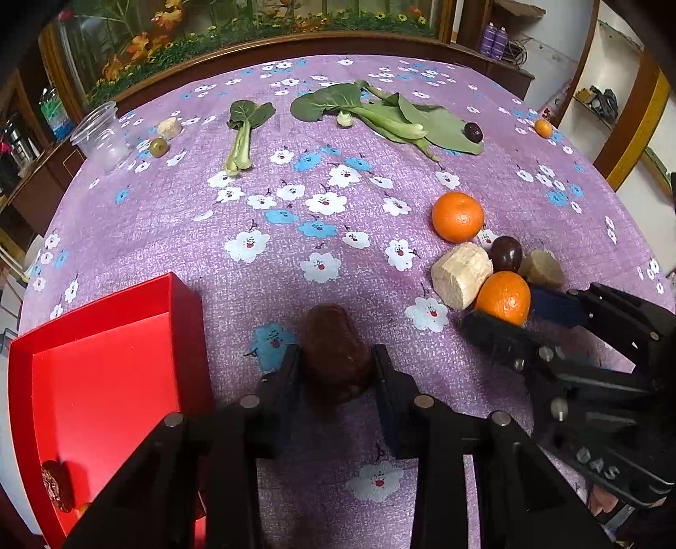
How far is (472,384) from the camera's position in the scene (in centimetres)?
11.7

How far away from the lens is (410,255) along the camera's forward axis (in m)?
0.15

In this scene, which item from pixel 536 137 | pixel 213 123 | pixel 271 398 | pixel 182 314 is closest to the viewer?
pixel 271 398

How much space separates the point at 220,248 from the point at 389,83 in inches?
13.99

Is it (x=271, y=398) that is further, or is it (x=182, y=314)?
(x=182, y=314)

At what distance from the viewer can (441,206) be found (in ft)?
0.48

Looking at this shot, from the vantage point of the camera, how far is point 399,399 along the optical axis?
0.261 ft

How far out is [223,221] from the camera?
0.16m

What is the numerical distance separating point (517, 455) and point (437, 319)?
0.302 feet

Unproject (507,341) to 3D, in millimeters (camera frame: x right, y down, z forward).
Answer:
(74, 25, 93)

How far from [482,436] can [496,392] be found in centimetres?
7.1

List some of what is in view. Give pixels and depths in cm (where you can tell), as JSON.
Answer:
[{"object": "clear plastic cup", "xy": [99, 137]}, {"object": "small dark fruit", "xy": [57, 486]}, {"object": "red box", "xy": [105, 372]}, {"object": "purple flowered cloth", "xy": [295, 203], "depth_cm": 17.6}, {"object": "dark brown fruit", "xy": [333, 351], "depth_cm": 10.6}]

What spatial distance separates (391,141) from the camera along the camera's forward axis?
0.697 ft

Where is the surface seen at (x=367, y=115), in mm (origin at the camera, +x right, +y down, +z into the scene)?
(31, -170, 221)

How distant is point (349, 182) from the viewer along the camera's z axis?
0.585 ft

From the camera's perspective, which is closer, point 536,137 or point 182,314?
point 182,314

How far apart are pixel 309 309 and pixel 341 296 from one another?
19 mm

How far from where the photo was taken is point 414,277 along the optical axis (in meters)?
0.15
